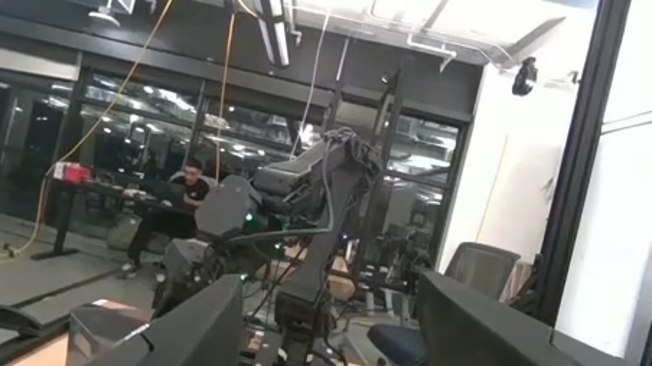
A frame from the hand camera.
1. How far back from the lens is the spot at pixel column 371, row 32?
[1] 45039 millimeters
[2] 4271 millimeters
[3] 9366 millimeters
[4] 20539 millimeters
2
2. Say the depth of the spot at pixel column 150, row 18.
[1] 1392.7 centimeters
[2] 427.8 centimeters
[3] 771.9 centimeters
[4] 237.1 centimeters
2
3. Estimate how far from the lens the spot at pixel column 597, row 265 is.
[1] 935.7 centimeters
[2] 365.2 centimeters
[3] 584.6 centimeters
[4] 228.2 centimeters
2
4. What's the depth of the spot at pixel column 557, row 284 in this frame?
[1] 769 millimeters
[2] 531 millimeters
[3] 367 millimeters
1
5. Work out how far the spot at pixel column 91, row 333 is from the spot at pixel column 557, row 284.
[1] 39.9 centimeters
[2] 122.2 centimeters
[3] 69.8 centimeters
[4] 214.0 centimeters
3
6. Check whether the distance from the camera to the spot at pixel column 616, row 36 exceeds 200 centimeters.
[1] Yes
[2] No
2
